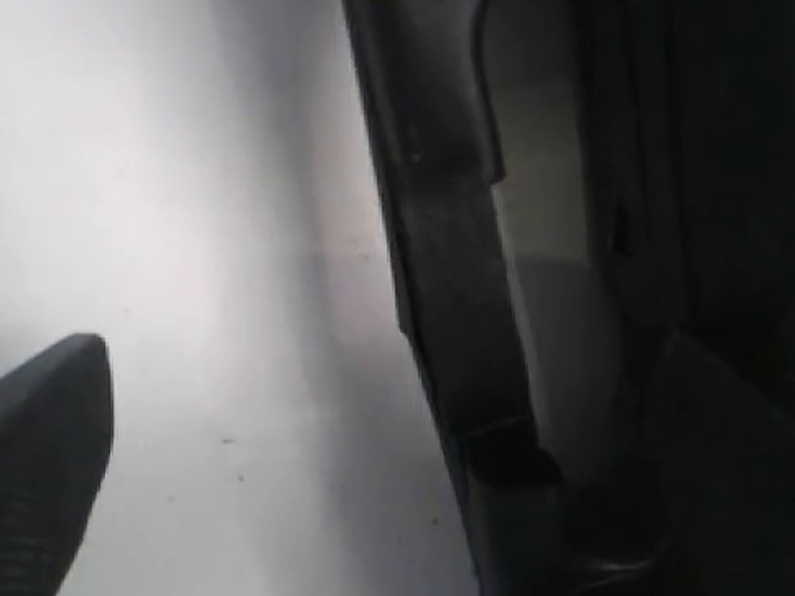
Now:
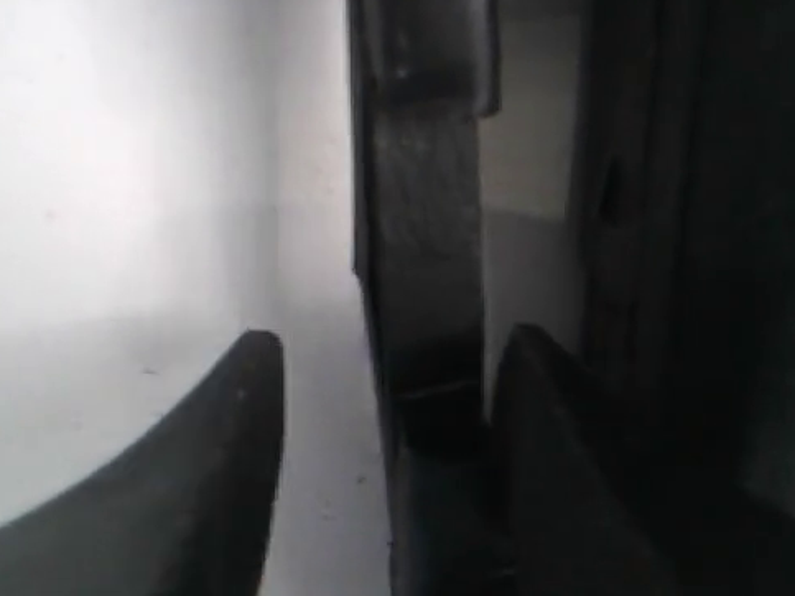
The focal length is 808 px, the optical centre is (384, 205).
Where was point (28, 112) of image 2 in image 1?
[103, 225]
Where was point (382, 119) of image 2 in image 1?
[406, 196]
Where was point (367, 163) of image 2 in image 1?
[396, 235]
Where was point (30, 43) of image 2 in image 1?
[99, 167]
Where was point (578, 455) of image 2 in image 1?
on the gripper
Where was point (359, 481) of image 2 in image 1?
[432, 521]
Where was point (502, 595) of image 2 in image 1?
out of view
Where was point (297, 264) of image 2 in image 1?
[348, 326]
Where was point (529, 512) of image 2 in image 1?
on the gripper
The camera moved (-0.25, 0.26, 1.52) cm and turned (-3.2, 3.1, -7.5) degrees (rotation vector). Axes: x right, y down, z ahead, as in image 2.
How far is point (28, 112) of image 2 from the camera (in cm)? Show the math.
Match in image 1: (103, 225)
Lens distortion: small
Corrected for the turn = (103, 225) rotated by (3.2, -3.1, 7.5) degrees = (55, 139)
Disparity in x = 55 - 28 = 27 px
Pixels from centre = 55 - 384 = -329 px
Depth = (focal length * move right - pixels from centre * move ahead) / disparity = (808 * (-0.25) - (-329) * 1.52) / 27 = (-202 - (-500.08)) / 27 = 298.08 / 27 = 11.0 cm
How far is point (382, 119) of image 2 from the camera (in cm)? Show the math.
Match in image 1: (406, 196)
Lens distortion: small
Corrected for the turn = (406, 196) rotated by (3.2, -3.1, 7.5) degrees = (366, 151)
Disparity in y = 151 - 119 = 32 px
Pixels from centre = 151 - 205 = -54 px
Depth = (focal length * move down - pixels from centre * move ahead) / disparity = (808 * 0.26 - (-54) * 1.52) / 32 = (210.08 - (-82.08)) / 32 = 292.16 / 32 = 9.1 cm
